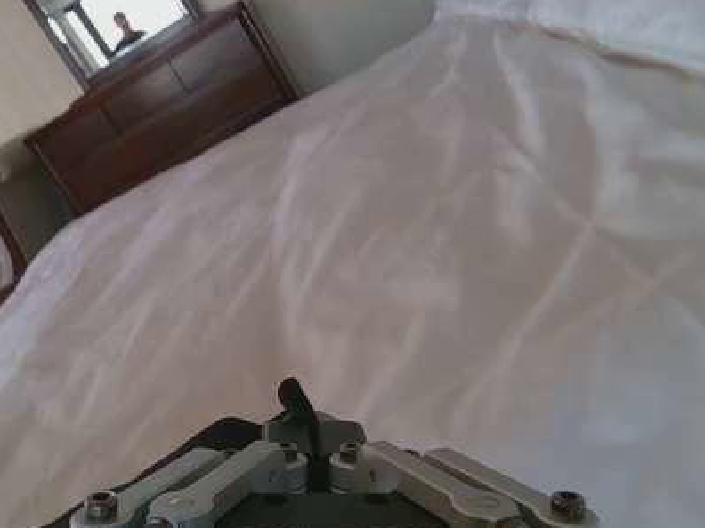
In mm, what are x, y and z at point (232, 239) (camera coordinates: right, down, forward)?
(-147, -30, 845)

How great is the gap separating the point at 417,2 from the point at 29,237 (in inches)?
82.83

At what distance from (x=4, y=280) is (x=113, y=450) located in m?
2.821

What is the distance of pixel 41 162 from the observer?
313.6 centimetres

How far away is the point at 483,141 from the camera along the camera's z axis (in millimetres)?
693

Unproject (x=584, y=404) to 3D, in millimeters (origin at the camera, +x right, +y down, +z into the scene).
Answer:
(107, 65, 335)

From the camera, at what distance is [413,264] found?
551 mm

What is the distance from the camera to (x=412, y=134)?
813 mm

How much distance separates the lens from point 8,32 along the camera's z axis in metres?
3.252

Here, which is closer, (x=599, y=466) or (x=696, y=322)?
(x=599, y=466)

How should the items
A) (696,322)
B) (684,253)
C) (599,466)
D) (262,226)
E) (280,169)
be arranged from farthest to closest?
(280,169)
(262,226)
(684,253)
(696,322)
(599,466)

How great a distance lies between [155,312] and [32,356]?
0.672ft

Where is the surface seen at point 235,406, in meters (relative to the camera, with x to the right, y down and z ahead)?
(-0.088, 0.107, 0.517)

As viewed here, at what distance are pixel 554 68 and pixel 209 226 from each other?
1.580ft

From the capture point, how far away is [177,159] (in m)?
3.086

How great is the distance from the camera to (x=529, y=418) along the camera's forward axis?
345mm

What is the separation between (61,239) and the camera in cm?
150.8

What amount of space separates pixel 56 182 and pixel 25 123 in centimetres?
55.5

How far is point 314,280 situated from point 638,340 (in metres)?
0.324

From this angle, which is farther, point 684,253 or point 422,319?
point 422,319

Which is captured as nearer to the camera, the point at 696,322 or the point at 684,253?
the point at 696,322

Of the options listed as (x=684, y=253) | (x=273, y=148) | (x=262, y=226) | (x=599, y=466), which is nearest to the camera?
(x=599, y=466)

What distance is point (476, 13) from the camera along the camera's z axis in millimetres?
1256
